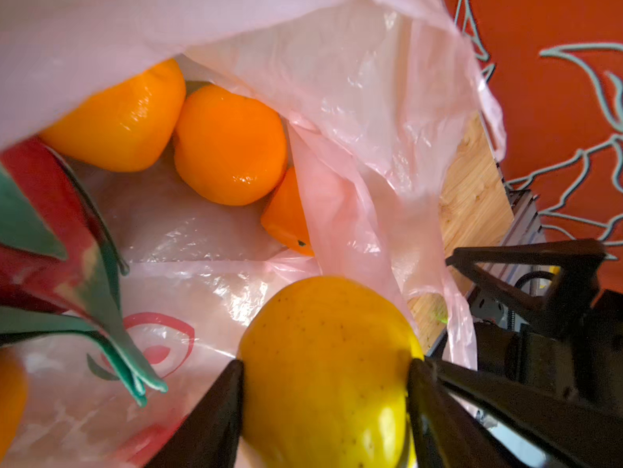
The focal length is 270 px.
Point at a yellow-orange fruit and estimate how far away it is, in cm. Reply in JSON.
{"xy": [329, 334], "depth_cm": 8.5}
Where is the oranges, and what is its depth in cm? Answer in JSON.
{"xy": [227, 145], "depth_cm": 15.8}
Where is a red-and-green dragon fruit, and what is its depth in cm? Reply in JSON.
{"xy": [33, 240], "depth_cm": 10.1}
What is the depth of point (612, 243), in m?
0.453
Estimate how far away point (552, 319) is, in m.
0.173
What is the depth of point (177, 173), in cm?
18.5
